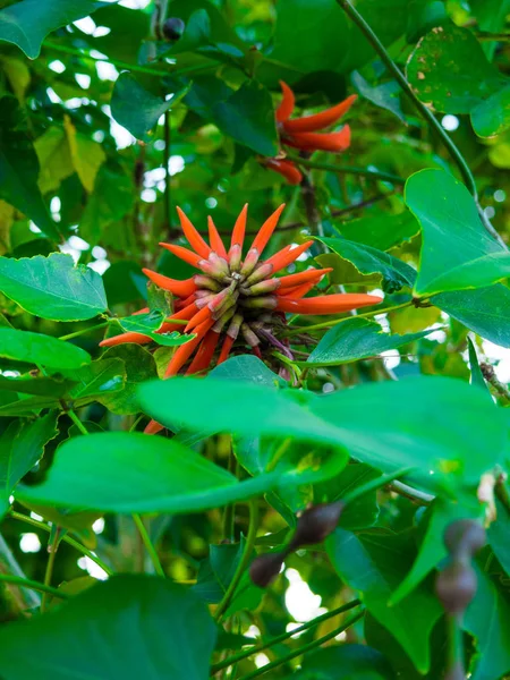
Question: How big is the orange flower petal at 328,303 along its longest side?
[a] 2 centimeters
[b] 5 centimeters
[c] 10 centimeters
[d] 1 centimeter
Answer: [b] 5 centimeters

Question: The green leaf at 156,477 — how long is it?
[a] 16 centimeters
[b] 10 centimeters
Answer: [b] 10 centimeters

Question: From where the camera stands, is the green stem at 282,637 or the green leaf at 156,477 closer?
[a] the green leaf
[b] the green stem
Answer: [a] the green leaf

